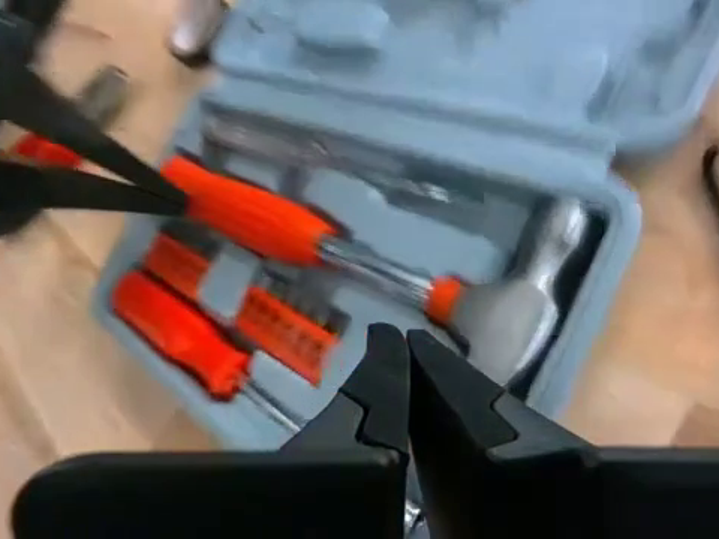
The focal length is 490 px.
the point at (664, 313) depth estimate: 13.0 centimeters
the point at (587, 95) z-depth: 14.6 centimeters
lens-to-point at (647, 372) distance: 12.8 centimeters
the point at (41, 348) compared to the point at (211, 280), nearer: the point at (211, 280)
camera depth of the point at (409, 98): 17.1 centimeters
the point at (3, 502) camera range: 26.3 centimeters
